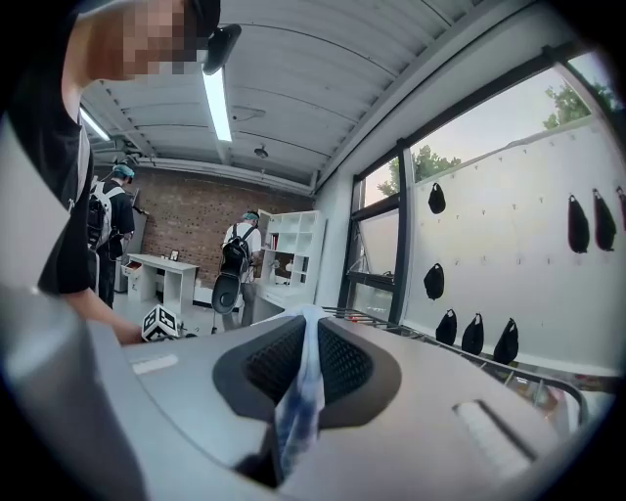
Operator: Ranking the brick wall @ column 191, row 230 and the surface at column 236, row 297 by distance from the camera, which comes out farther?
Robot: The brick wall @ column 191, row 230 is the more distant one.
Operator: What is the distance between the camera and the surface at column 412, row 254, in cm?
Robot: Close to 112.8 cm.
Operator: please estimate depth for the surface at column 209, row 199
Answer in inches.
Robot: That's 98.4 in.
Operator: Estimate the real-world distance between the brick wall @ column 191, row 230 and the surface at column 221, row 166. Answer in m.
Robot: I get 1.324 m.
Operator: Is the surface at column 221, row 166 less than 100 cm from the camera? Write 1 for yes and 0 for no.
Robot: 0
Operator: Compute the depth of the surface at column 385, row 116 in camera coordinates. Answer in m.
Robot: Depth: 1.145 m.
